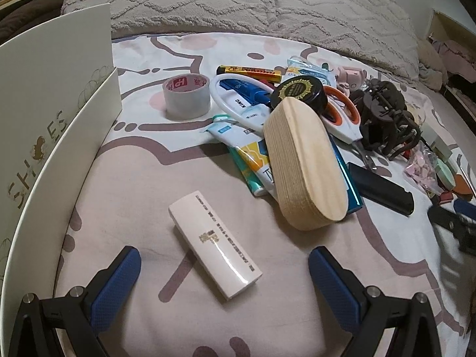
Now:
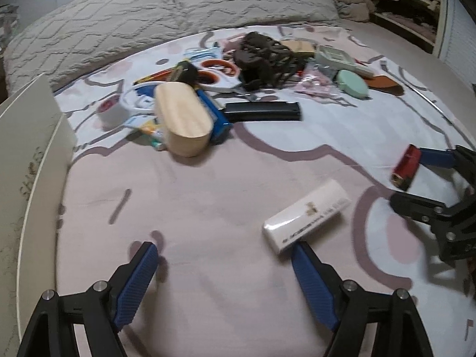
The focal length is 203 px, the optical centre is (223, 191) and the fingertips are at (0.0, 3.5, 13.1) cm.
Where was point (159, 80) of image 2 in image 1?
[255, 78]
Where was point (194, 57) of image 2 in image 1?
[305, 71]
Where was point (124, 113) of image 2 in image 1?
[202, 104]
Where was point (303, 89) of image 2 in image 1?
[413, 173]
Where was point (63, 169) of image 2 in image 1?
[90, 152]
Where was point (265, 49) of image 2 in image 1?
[399, 111]
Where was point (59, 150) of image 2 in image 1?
[94, 120]
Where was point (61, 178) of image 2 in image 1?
[85, 166]
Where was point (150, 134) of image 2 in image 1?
[254, 169]
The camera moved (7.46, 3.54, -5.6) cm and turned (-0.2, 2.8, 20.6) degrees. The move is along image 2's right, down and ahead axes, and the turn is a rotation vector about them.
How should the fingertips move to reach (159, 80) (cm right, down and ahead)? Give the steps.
Match in image 1: (255, 78)
Lens distortion: too large to triangulate
Depth ≈ 26.4 cm
Right of the camera ≈ -9.8 cm
Down from the camera ≈ -17.0 cm
Offset = (right, down, depth) − fingertips = (-9.8, -17.0, 26.4) − (0.0, 3.5, 13.1) = (-9.8, -20.5, 13.3) cm
Between the fingers? no
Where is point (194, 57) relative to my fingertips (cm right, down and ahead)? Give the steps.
Match in image 1: (305, 71)
Lens distortion: too large to triangulate
Depth ≈ 25.3 cm
Right of the camera ≈ -4.2 cm
Down from the camera ≈ -20.1 cm
Offset = (right, down, depth) − fingertips = (-4.2, -20.1, 25.3) − (0.0, 3.5, 13.1) = (-4.2, -23.6, 12.2) cm
Between the fingers? no
